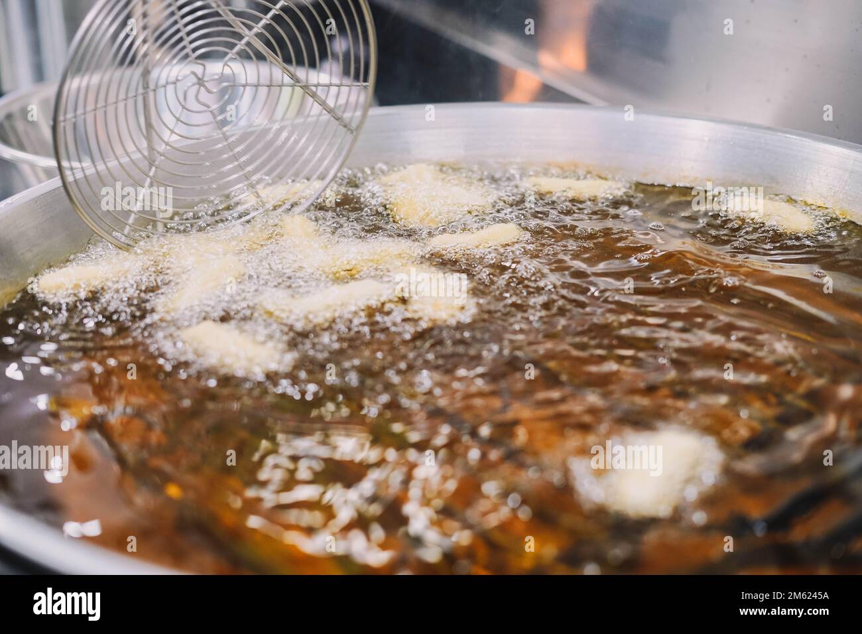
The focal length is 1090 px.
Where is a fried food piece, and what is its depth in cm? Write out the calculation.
Pixel: (652, 472)
Edges: (582, 491), (721, 455)
Span in the image = sqrt((721 - 582)**2 + (491 - 455)**2) = 144 px
Physical span ~ 6.0 cm
Depth = focal length * physical span / span in the image = 1090 * 6.0 / 144 = 45.4 cm
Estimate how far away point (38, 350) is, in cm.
54.5
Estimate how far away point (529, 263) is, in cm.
61.3
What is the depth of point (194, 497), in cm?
45.8
